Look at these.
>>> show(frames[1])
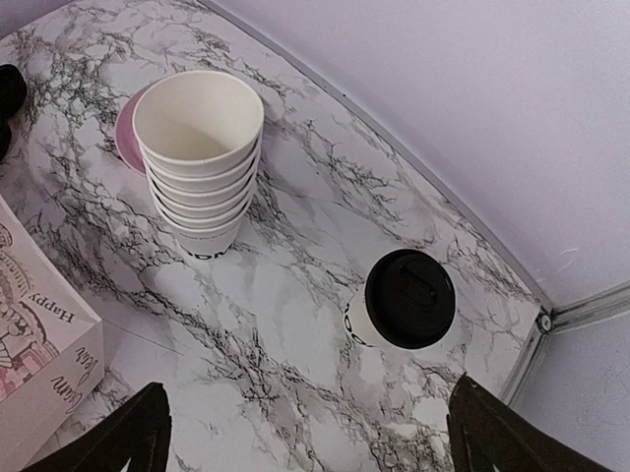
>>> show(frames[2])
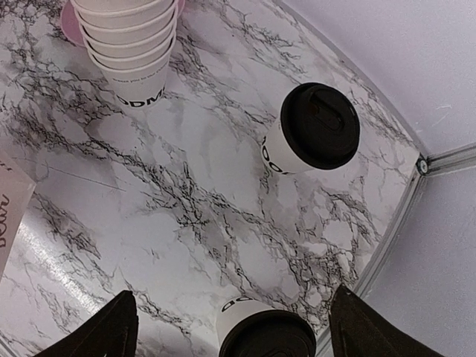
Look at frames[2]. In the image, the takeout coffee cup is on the left.
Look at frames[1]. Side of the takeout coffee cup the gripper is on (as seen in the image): right
